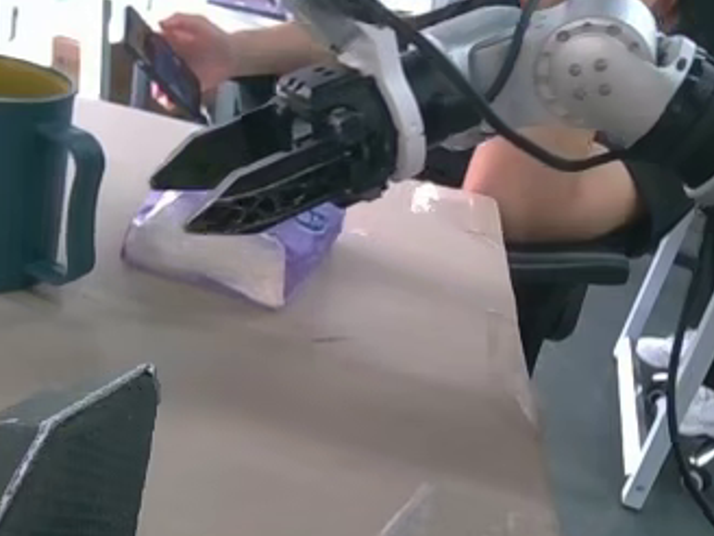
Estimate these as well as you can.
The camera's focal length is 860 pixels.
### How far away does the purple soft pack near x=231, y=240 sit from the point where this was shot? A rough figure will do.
42 cm or so.

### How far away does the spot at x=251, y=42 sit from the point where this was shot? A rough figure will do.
106 cm or so.

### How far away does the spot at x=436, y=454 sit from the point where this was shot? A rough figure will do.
35 cm or so.

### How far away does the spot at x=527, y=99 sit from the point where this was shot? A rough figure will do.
40 cm or so.

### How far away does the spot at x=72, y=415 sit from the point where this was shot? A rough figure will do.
8 cm or so.

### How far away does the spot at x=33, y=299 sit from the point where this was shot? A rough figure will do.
39 cm or so.

